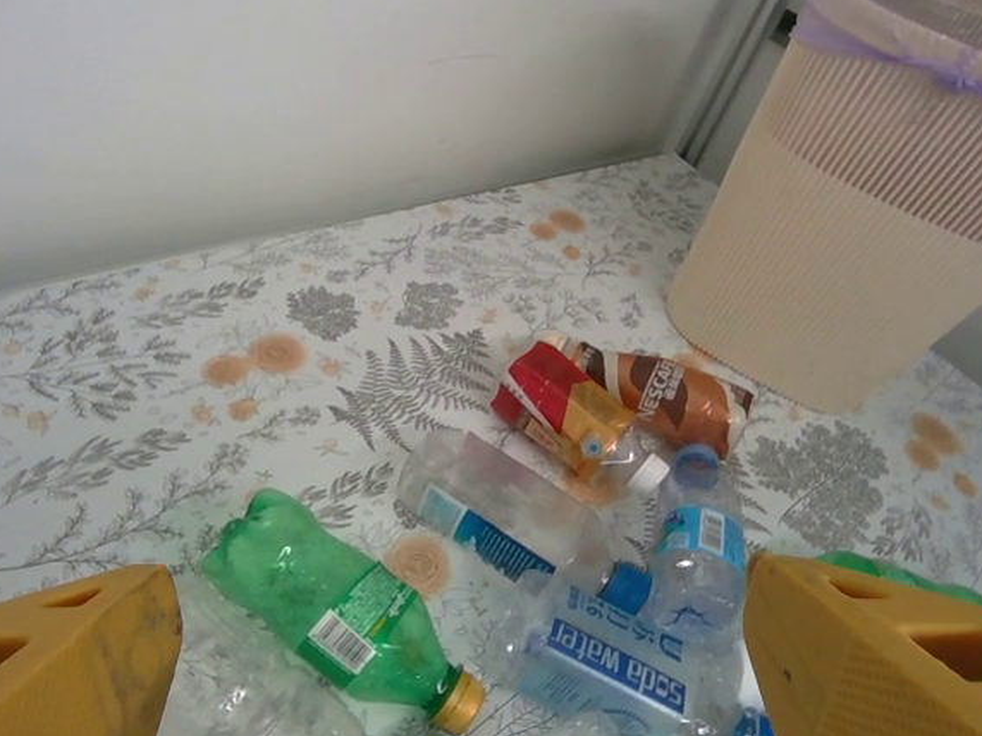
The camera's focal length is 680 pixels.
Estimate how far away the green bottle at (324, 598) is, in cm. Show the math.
True size ≈ 15.9 cm
Opposite edges: (227, 522), (474, 715)
Apparent size = √((474 − 227)² + (715 − 522)²) = 313 px
Depth = focal length × true size / apparent size = 680 × 15.9 / 313 = 34.5 cm
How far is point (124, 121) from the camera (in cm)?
51.8
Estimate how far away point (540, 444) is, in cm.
48.8
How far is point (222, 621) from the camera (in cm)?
37.3
